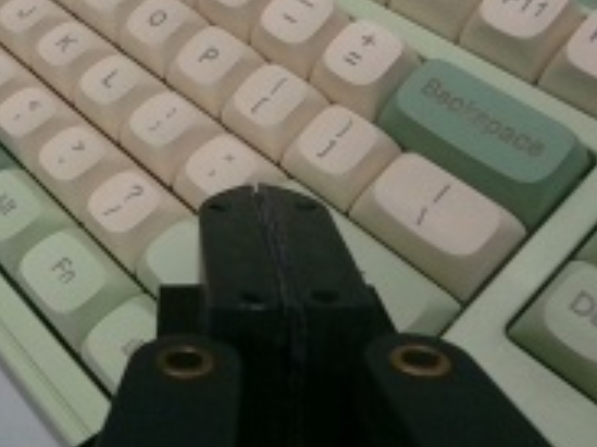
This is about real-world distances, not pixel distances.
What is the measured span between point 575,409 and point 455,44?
7.7 centimetres

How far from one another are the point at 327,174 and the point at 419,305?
3.1cm

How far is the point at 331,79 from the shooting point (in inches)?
5.91

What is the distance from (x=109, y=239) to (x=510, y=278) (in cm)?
7.6

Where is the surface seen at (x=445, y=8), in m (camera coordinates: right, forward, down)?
(0.030, 0.153, -0.045)

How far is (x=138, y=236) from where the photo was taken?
138 mm

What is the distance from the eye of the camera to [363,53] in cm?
14.9

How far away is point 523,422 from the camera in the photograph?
2.53 inches

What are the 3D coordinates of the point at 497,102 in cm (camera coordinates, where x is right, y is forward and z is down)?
(3.7, 13.9, -2.3)

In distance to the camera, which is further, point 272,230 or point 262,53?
point 262,53

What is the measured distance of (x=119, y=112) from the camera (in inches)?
6.10

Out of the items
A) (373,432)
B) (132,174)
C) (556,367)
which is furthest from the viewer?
(132,174)

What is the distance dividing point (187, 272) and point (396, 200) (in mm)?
41

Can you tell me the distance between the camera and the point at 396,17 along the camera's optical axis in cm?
16.1

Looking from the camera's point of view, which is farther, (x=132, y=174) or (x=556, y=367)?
(x=132, y=174)

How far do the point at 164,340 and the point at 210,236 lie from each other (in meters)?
0.022

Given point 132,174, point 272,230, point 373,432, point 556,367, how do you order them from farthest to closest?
point 132,174 → point 556,367 → point 272,230 → point 373,432

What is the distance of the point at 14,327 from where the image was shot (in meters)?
0.136

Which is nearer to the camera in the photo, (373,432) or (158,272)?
(373,432)

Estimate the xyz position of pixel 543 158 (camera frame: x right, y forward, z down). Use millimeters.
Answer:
(43, 133, -12)

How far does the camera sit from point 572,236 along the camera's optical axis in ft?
0.437

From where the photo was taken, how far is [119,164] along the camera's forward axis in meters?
0.149
